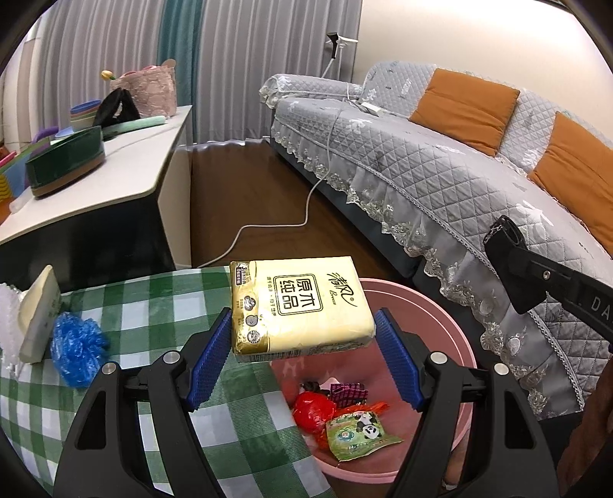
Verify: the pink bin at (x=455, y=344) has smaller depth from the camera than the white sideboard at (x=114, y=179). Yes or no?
no

